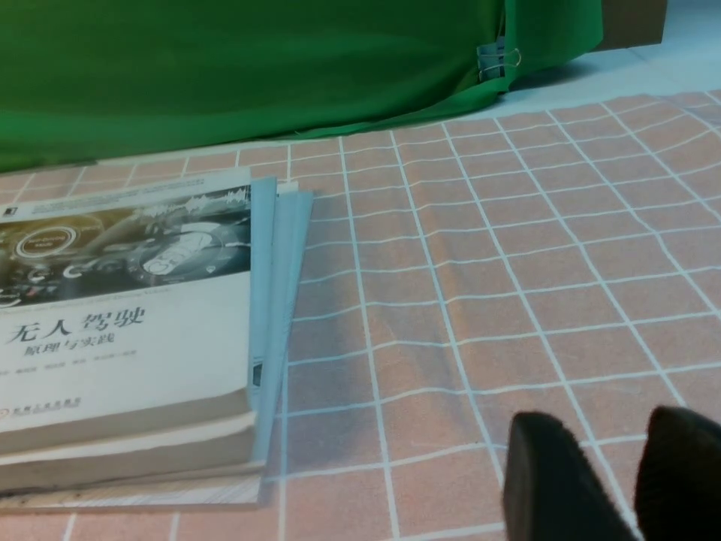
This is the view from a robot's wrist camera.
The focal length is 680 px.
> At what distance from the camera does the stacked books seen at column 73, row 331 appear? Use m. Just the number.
0.335
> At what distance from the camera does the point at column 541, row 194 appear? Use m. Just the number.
0.438
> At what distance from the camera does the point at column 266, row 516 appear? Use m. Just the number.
0.264
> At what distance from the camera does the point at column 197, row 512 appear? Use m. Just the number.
0.271
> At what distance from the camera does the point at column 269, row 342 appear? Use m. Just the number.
0.339
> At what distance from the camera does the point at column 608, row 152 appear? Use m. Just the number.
0.469
